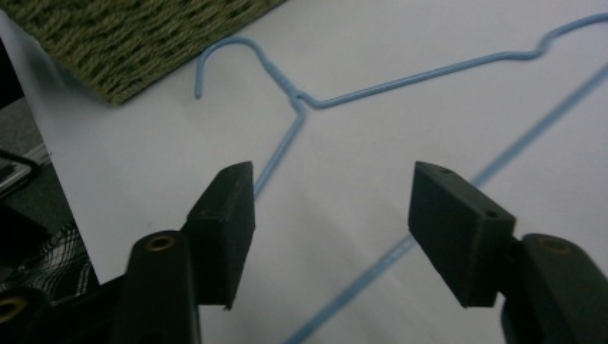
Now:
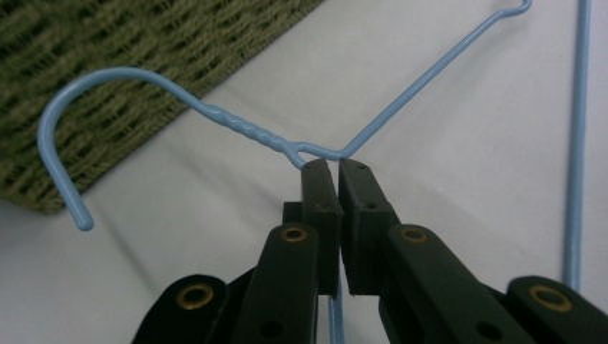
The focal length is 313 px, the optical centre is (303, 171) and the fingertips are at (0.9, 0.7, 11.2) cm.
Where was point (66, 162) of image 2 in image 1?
[131, 67]
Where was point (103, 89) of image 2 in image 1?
[165, 13]
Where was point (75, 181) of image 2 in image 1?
[134, 83]
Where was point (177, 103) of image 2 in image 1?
[214, 36]
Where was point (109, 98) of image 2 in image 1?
[167, 21]
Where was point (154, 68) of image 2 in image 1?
[201, 2]
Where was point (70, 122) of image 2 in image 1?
[140, 36]
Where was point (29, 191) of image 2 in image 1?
[104, 84]
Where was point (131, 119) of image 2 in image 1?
[179, 41]
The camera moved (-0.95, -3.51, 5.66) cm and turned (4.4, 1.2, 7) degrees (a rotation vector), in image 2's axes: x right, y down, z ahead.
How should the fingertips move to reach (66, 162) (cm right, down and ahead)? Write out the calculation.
Same point in image 1: (131, 67)
Lens distortion: small
Corrected for the turn = (131, 67) rotated by (-4.4, -1.2, -7) degrees = (116, 114)
Disparity in x = 116 - 66 = 50 px
Pixels from centre = 116 - 303 = -187 px
Depth = (focal length * move right - pixels from centre * move ahead) / disparity = (313 * (-0.95) - (-187) * 5.66) / 50 = (-297.35 - (-1058.42)) / 50 = 761.07 / 50 = 15.2 cm
Right of the camera = (x - centre x) * depth / focal length = (66 - 303) * 15.2 / 313 = -11.5 cm
Down from the camera = (y - centre y) * depth / focal length = (162 - 171) * 15.2 / 313 = -0.4 cm
From the fingertips = (right, down, depth) - fingertips = (-11.5, -0.4, 15.2) - (0.9, 0.7, 11.2) = (-12.4, -1.1, 4.0) cm
Between the fingers? no
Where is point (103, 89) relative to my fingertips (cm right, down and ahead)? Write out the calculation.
Same point in image 1: (165, 13)
Lens distortion: small
Corrected for the turn = (165, 13) rotated by (-4.4, -1.2, -7) degrees = (145, 58)
Disparity in x = 145 - 103 = 42 px
Pixels from centre = 145 - 303 = -158 px
Depth = (focal length * move right - pixels from centre * move ahead) / disparity = (313 * (-0.95) - (-158) * 5.66) / 42 = (-297.35 - (-894.28)) / 42 = 596.93 / 42 = 14.2 cm
Right of the camera = (x - centre x) * depth / focal length = (103 - 303) * 14.2 / 313 = -9.1 cm
Down from the camera = (y - centre y) * depth / focal length = (89 - 171) * 14.2 / 313 = -3.7 cm
From the fingertips = (right, down, depth) - fingertips = (-9.1, -3.7, 14.2) - (0.9, 0.7, 11.2) = (-10.0, -4.4, 3.0) cm
Between the fingers? no
